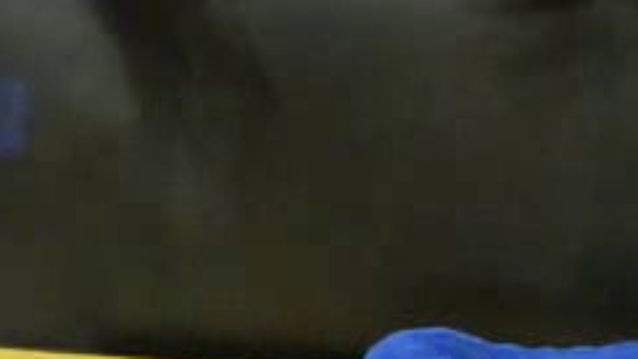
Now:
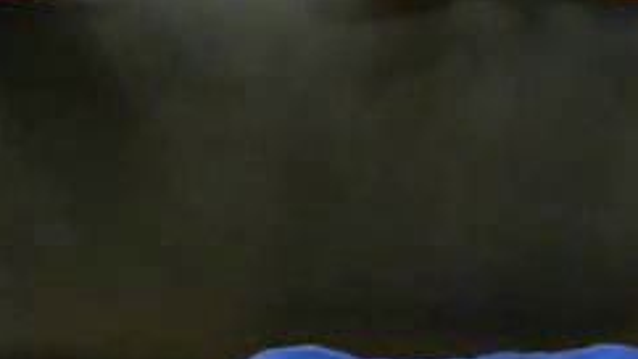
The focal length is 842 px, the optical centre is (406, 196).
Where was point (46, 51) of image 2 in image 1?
[189, 32]
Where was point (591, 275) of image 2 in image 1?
out of view
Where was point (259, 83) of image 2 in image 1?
[403, 71]
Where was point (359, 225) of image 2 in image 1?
[495, 214]
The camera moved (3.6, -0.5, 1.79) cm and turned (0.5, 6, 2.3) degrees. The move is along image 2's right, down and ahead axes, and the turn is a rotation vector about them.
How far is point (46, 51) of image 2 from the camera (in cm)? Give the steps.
Same point in image 1: (189, 32)
Lens distortion: too large to triangulate
Depth by eye ≈ 59.1 cm
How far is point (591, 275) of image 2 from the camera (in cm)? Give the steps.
Same point in image 1: out of view, so can't triangulate
Depth by eye ≈ 65.4 cm
